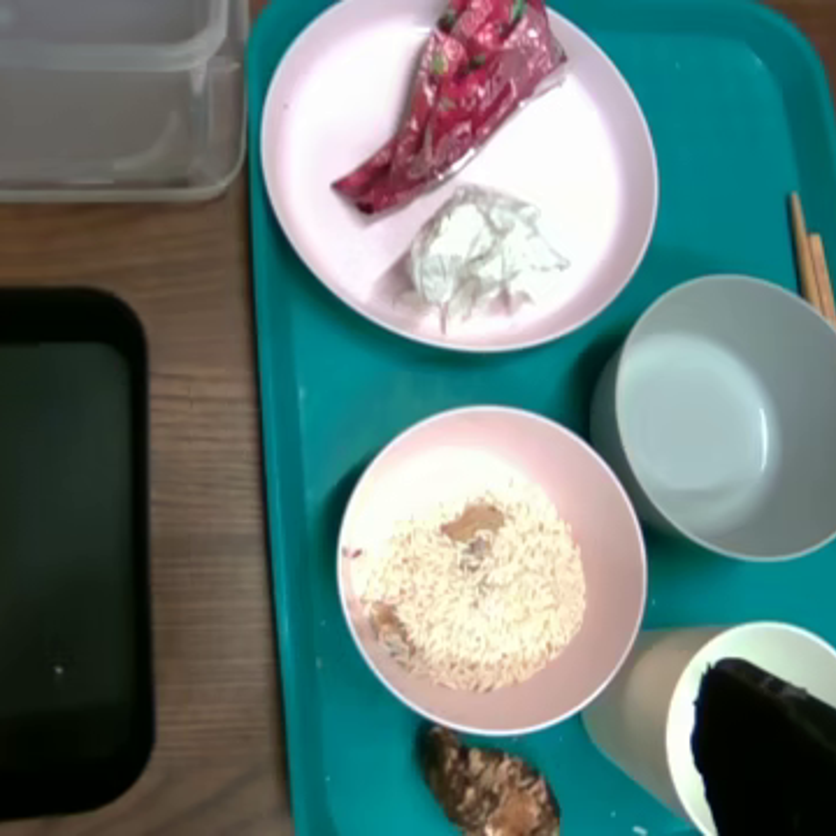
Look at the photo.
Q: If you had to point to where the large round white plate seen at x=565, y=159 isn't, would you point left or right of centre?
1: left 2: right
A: 1
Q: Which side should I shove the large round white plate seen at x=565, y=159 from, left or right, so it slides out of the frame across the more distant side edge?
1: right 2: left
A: 1
